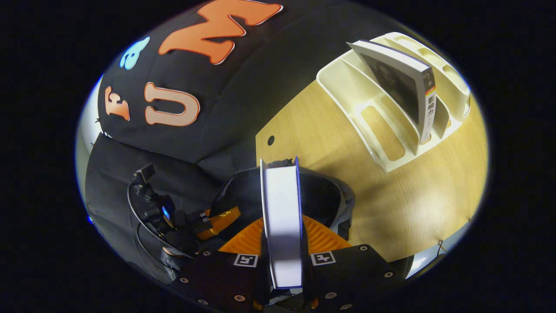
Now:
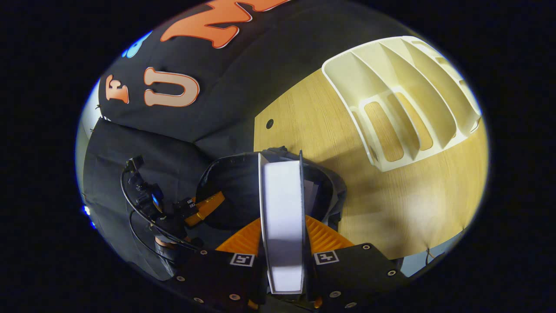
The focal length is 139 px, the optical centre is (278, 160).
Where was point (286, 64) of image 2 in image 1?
[282, 79]
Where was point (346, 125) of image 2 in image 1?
[346, 133]
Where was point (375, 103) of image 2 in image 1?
[370, 107]
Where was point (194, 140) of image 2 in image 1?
[197, 161]
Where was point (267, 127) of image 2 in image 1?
[269, 143]
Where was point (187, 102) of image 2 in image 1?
[188, 121]
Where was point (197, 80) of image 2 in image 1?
[197, 98]
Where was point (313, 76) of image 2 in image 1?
[309, 89]
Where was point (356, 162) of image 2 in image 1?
[360, 166]
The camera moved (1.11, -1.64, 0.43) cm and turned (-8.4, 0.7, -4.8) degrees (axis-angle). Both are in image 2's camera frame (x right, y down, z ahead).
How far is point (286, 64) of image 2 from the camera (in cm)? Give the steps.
Same point in image 1: (282, 79)
Lens distortion: too large to triangulate
Estimated depth: about 43.7 cm
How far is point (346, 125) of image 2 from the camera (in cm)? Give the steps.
Same point in image 1: (346, 133)
Lens distortion: too large to triangulate
Estimated depth: about 36.4 cm
